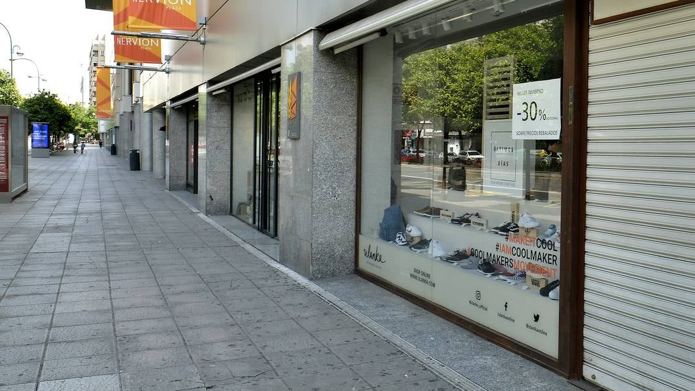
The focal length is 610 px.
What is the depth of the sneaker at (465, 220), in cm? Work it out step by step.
Edge pixels: (451, 218), (485, 224)
Real span across the line of sight ≈ 35.0 cm
Apparent span = √((485 - 451)² + (224 - 218)²) = 35 px
Depth = focal length × real span / apparent span = 610 × 35.0 / 35 = 610.0 cm
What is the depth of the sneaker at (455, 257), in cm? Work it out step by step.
Edge pixels: (444, 261), (467, 252)
Real span across the line of sight ≈ 25.3 cm
Apparent span = √((467 - 444)² + (261 - 252)²) = 25 px
Depth = focal length × real span / apparent span = 610 × 25.3 / 25 = 617.3 cm
